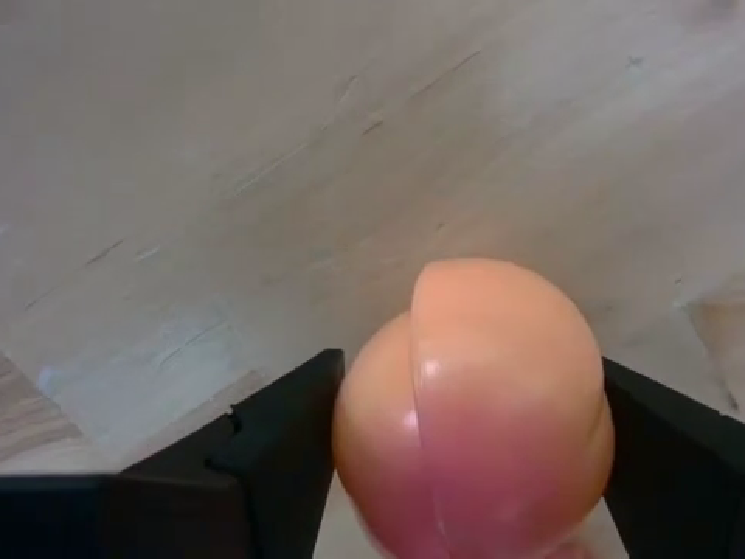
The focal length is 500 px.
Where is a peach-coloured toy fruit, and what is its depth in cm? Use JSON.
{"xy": [474, 407], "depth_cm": 7.7}
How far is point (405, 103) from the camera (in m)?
0.12
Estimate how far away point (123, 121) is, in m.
0.12
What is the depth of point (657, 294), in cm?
13.6
